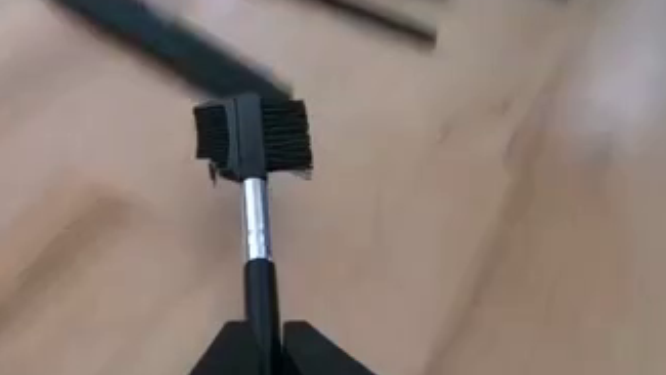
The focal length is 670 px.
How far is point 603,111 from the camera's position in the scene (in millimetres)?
211

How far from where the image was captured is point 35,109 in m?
0.167

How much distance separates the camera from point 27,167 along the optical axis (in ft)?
0.493

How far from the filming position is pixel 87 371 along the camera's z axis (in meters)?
0.115

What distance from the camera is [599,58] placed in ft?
0.772

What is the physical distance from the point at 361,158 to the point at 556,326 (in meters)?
0.061

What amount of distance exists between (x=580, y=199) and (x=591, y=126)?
0.034 m

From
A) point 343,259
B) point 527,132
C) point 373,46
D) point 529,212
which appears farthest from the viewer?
point 373,46

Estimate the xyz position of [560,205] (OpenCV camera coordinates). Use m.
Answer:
(0.055, 0.005, 0.176)

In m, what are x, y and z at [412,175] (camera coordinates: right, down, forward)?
(0.019, -0.003, 0.174)

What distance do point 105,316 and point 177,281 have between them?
0.66 inches

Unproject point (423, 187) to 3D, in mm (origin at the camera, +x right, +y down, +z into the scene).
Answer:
(21, 0, 171)

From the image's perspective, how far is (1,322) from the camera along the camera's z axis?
4.65 inches

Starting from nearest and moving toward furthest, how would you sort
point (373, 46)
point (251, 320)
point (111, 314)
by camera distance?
point (251, 320)
point (111, 314)
point (373, 46)

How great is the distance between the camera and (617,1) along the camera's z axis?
270 mm

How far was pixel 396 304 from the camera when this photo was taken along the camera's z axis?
0.142 meters

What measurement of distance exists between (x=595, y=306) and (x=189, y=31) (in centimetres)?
13.1

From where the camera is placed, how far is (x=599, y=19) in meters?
0.256

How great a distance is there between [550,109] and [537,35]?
0.043 metres

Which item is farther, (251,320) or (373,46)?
(373,46)

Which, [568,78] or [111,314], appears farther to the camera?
[568,78]

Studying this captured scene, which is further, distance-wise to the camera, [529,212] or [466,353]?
[529,212]
